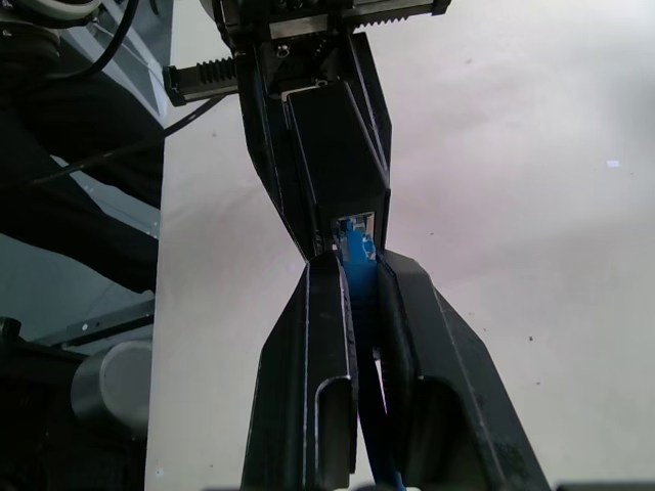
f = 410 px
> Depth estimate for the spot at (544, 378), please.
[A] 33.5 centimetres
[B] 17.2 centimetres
B
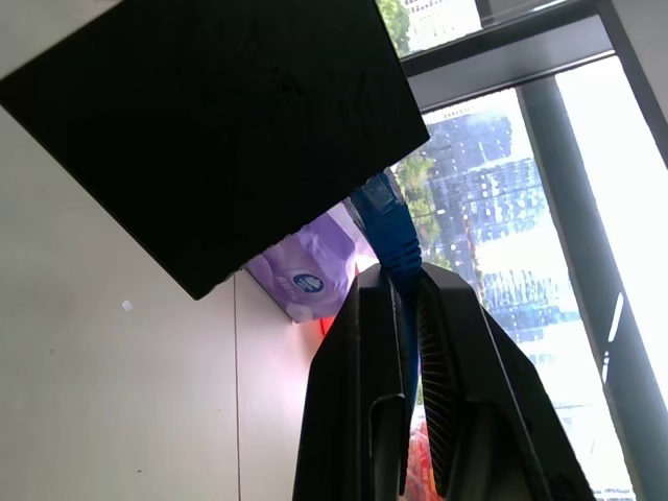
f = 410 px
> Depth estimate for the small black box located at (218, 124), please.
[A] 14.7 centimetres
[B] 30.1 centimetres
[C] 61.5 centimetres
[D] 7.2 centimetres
D
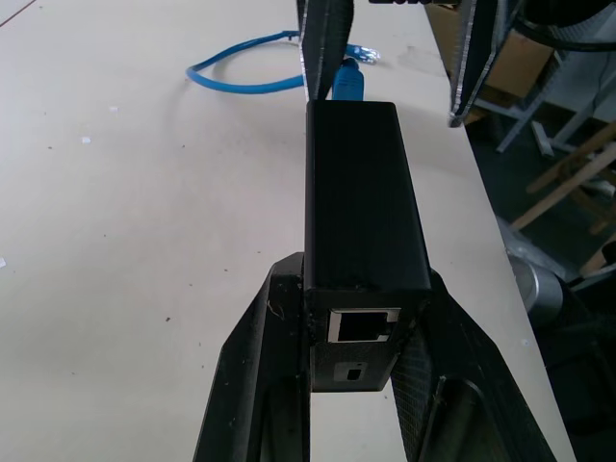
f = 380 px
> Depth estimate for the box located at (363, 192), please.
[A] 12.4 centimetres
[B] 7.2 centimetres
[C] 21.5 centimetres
B
